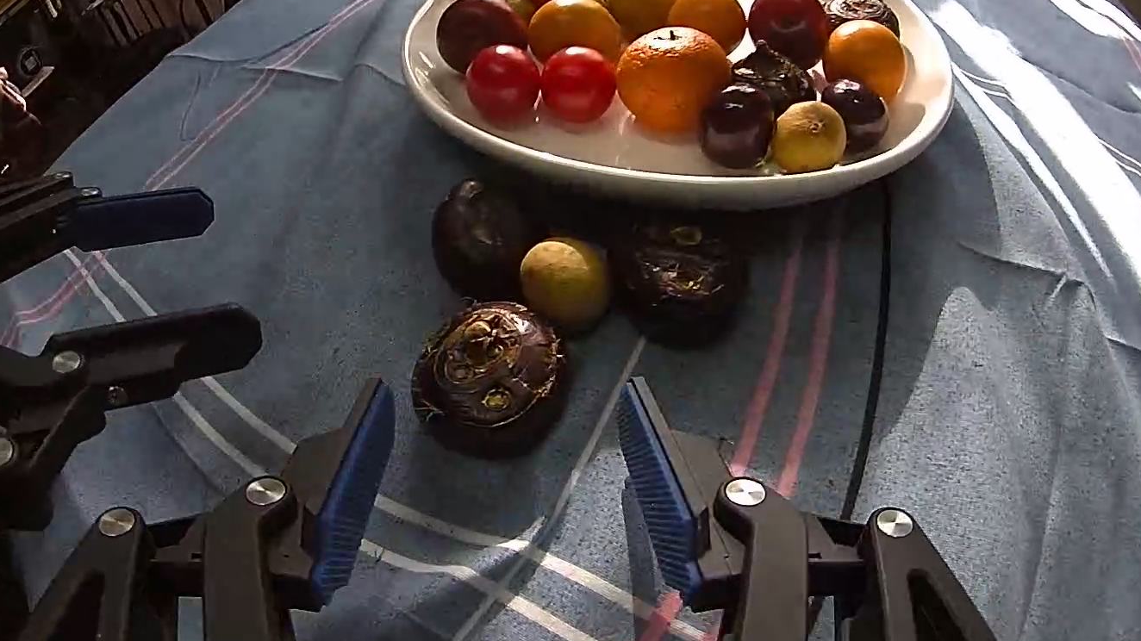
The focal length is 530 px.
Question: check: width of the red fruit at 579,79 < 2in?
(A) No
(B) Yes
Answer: (B) Yes

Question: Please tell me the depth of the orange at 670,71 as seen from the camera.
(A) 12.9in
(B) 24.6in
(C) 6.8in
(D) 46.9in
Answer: (C) 6.8in

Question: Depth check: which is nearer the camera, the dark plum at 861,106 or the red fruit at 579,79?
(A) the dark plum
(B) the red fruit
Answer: (A) the dark plum

